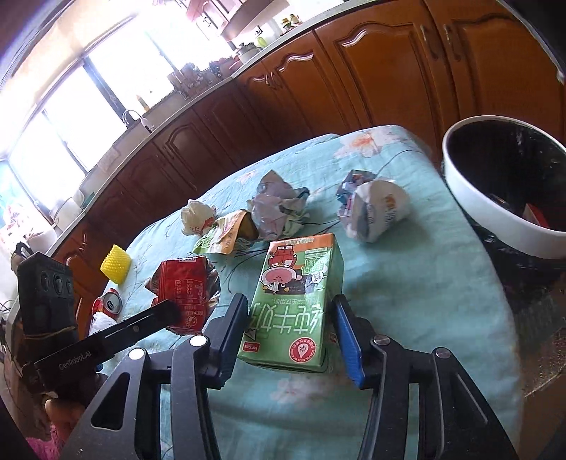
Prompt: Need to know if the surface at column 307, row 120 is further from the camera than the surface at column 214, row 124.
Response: No.

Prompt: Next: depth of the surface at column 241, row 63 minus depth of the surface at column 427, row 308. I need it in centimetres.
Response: 115.3 cm, approximately.

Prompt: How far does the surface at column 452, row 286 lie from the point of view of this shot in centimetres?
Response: The depth is 11.3 cm.

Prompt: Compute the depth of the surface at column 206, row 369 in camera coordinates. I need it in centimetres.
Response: Roughly 6.3 cm from the viewpoint.

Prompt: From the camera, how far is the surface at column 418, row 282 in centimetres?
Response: It's 13.0 cm away.

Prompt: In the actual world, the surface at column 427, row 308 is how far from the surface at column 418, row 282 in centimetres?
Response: It comes to 2.1 cm.

